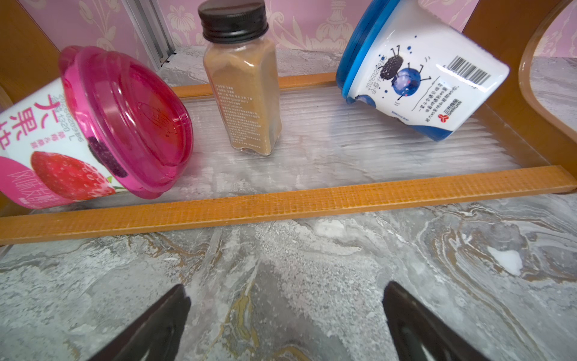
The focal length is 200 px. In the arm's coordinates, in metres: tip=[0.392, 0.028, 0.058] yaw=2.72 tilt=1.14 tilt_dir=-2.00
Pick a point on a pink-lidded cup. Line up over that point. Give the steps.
Pink-lidded cup: at (97, 137)
Where the gripper would land: (286, 307)
Gap right in the picture ≈ -0.111 m
Gap up in the picture ≈ 0.071 m
Picture right, in the arm's axes = (cos(yaw), sin(yaw)) = (cos(2.72), sin(2.72)) = (-0.912, 0.409)
Picture up, in the arm's axes = (-sin(yaw), cos(yaw)) = (-0.409, -0.912)
Move = gap right · picture right + gap up · picture up = -0.111 · (-0.912, 0.409) + 0.071 · (-0.409, -0.912) = (0.072, -0.110) m
Goal = tip + move = (0.392, 0.028) + (0.072, -0.110) = (0.464, -0.082) m
Distance to move = √(0.072² + (-0.110)²) = 0.131 m
Lined up before the move (within 0.02 m)? 0.131 ≥ 0.02, so no
